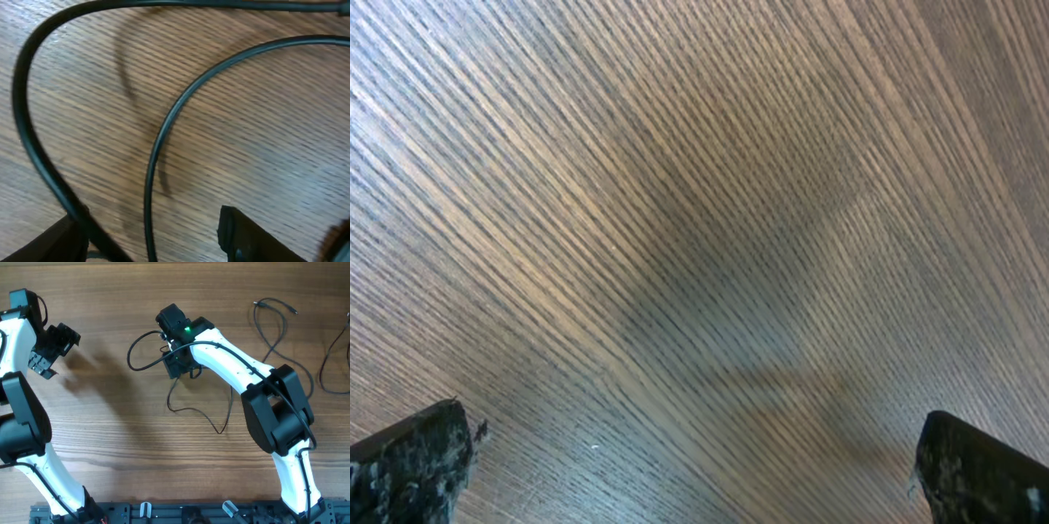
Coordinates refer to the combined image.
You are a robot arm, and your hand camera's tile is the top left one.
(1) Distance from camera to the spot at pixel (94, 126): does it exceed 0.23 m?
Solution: no
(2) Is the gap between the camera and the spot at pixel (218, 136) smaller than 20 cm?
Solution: yes
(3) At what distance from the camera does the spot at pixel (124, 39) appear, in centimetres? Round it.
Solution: approx. 10 cm
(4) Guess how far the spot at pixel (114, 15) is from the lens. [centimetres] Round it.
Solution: approx. 10 cm
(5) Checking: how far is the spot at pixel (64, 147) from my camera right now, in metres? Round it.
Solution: approx. 0.11 m
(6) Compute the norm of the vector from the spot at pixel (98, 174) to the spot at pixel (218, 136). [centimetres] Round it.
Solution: approx. 6 cm
